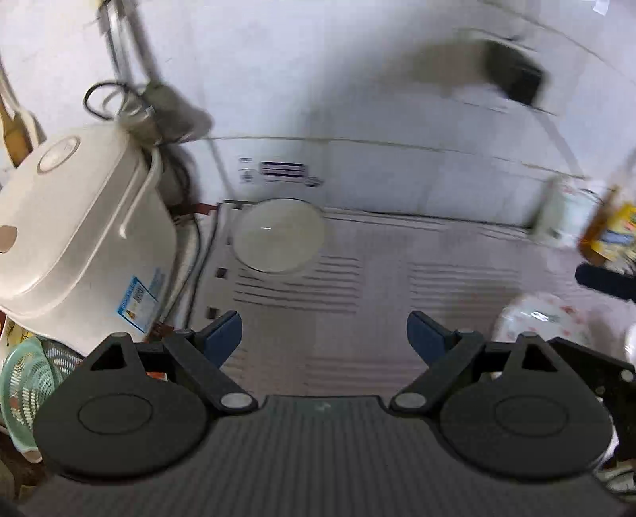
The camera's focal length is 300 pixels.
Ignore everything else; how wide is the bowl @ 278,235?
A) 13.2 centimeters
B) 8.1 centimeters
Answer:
A
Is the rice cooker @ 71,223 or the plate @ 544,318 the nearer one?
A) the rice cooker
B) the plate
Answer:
A
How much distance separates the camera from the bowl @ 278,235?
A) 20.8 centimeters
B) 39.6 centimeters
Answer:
B
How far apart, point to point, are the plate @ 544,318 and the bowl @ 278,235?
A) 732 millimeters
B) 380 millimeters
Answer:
B
